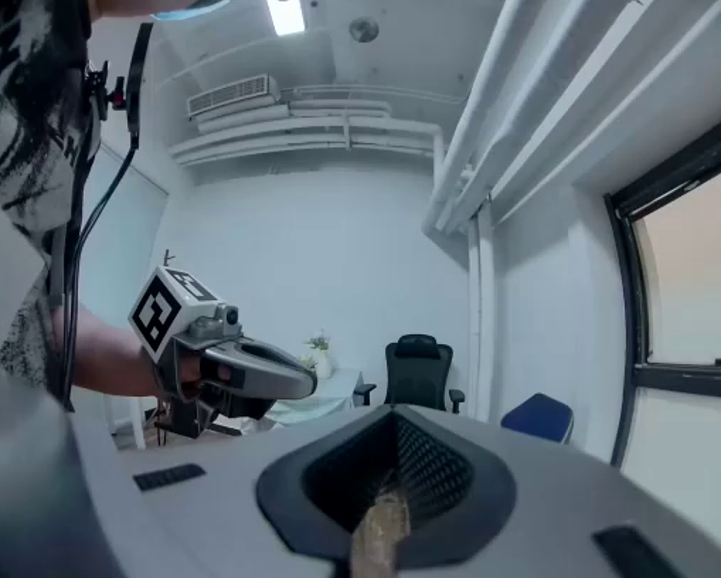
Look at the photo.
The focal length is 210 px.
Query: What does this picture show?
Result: It shows a person holding a grey device with a marker cube in a plain white room, seen from a camera mounted on a similar grey gripper.
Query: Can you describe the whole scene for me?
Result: A wide-angle view looks over a grey gripper into a white-walled room with pipes running along the ceiling and down a corner. On the left, a person holds a grey handheld device with a black-and-white marker cube on it. In the background are a small table with a vase of flowers, a black office chair, something blue and a dark-framed window.
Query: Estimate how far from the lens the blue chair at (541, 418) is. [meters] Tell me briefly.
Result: 0.59 m.
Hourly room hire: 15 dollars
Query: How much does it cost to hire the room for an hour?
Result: 15 dollars
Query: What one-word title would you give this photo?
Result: Workspace
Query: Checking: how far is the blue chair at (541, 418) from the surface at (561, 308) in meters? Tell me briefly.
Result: approx 0.54 m
